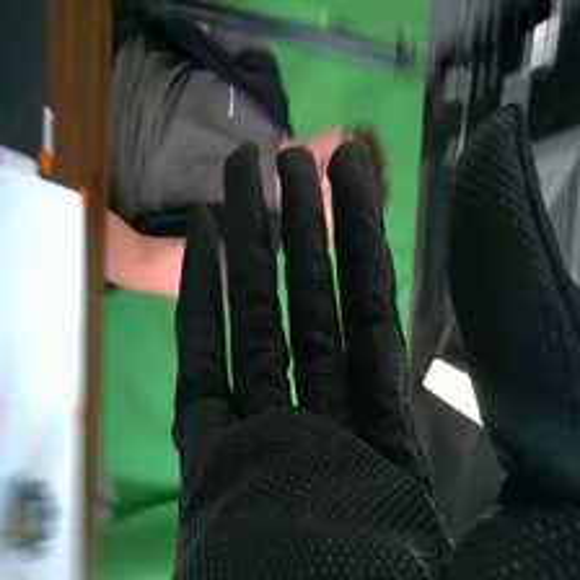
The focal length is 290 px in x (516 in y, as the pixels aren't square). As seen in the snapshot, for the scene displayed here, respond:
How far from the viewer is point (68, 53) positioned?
32.4cm

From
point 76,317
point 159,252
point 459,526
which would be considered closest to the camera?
point 76,317

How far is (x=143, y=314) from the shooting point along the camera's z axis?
1335 millimetres

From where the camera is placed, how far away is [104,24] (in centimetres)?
39.4

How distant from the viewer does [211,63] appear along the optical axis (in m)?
0.81

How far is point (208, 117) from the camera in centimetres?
80.4

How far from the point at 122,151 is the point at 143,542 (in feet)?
3.61

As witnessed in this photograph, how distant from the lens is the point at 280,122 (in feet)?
2.87

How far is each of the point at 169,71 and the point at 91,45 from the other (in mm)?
454

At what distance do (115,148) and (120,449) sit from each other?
93.7 cm

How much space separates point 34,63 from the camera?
277 millimetres

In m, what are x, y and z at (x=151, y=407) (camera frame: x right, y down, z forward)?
(-0.659, 0.314, 1.358)

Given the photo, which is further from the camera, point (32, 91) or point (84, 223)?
point (84, 223)

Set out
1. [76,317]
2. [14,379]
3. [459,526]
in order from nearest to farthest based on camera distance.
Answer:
[14,379], [76,317], [459,526]

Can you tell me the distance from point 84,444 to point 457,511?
8.413 feet

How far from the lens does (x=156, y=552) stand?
1.36 meters

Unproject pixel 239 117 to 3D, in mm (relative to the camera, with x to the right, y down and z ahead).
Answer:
(-151, -272, 829)

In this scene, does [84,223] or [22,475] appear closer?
[22,475]

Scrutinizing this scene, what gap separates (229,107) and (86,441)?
0.60m

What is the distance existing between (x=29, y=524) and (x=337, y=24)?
1.46 metres

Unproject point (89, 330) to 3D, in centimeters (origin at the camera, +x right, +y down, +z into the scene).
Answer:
(-26.7, 3.1, 38.1)

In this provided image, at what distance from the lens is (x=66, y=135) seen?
323 mm

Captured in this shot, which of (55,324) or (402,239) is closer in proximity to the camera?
(55,324)
